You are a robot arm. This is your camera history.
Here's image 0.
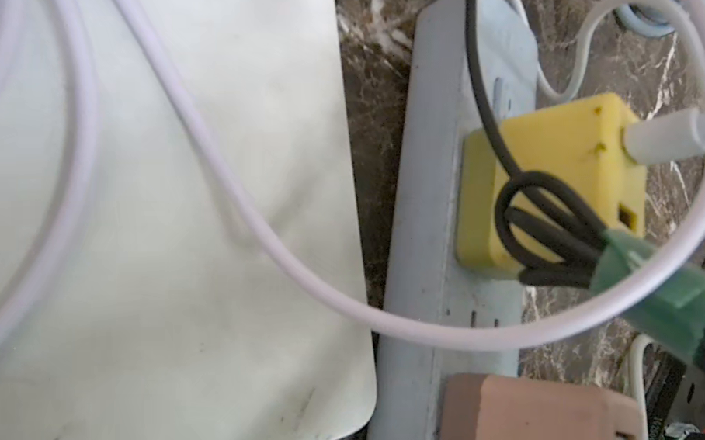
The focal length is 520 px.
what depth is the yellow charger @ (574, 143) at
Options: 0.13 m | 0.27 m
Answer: 0.13 m
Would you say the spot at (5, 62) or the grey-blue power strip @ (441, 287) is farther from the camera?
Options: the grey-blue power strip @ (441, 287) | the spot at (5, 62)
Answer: the grey-blue power strip @ (441, 287)
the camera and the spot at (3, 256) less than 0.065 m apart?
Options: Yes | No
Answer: No
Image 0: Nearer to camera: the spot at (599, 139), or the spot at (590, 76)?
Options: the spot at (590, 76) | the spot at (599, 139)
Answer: the spot at (599, 139)
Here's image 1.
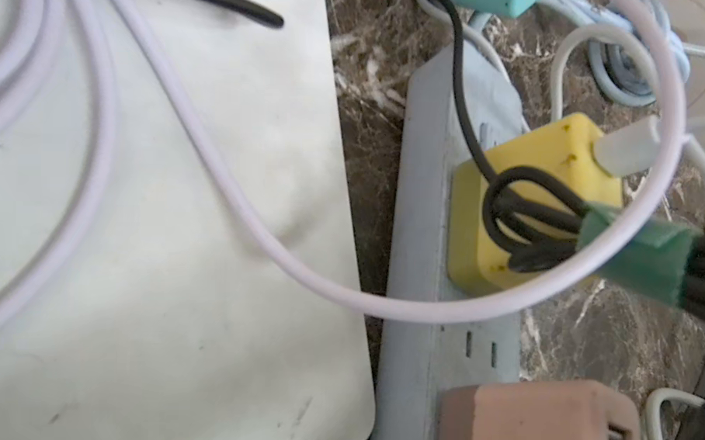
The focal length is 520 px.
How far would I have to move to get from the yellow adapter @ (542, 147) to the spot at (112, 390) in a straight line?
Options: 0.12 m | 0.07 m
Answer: 0.12 m
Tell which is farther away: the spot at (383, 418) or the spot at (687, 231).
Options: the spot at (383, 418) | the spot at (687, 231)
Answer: the spot at (383, 418)
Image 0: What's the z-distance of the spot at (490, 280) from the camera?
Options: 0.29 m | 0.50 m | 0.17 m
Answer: 0.17 m
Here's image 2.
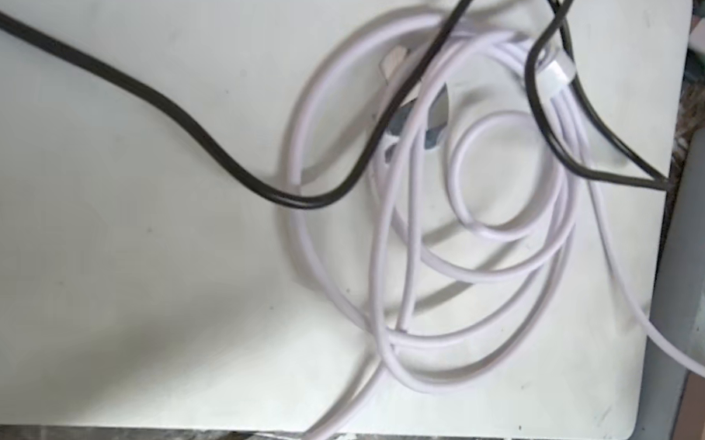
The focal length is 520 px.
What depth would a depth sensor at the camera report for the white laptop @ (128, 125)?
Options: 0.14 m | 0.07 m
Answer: 0.14 m
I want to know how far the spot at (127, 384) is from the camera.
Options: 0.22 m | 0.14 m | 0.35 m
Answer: 0.14 m
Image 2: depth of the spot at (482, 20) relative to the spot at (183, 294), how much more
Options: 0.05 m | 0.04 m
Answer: 0.05 m
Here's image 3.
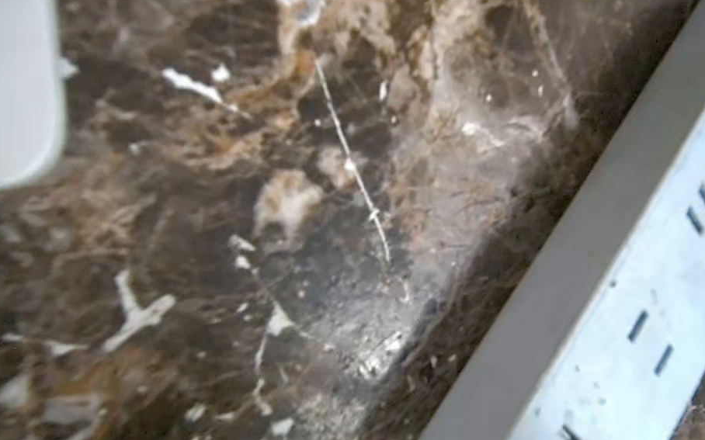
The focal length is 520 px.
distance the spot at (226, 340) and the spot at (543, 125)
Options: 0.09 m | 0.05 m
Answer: 0.09 m
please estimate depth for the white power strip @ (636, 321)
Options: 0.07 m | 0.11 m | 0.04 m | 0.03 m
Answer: 0.11 m
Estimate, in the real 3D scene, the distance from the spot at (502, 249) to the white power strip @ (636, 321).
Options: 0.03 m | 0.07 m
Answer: 0.03 m
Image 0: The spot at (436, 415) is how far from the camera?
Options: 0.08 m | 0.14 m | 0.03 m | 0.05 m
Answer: 0.14 m
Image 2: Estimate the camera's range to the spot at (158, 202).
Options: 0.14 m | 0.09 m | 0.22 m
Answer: 0.14 m
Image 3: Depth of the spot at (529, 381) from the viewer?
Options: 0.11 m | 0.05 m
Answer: 0.11 m
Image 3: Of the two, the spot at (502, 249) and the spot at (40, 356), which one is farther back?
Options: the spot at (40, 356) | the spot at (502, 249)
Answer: the spot at (502, 249)
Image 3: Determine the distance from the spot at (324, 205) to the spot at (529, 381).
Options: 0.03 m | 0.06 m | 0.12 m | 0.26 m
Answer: 0.06 m
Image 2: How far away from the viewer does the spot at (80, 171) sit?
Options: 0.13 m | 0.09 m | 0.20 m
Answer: 0.13 m
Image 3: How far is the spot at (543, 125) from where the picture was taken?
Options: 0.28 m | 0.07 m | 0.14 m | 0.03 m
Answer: 0.14 m
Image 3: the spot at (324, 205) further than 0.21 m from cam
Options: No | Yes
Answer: No
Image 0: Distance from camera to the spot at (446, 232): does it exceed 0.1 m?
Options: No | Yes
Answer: Yes
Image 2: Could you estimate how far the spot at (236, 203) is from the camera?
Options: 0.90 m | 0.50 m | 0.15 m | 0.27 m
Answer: 0.15 m
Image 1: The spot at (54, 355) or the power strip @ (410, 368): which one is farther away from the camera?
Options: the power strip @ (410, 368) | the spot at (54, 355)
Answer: the power strip @ (410, 368)
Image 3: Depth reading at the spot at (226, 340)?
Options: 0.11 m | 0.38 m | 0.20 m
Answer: 0.11 m
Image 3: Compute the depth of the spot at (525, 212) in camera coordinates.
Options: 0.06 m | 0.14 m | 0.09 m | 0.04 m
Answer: 0.14 m
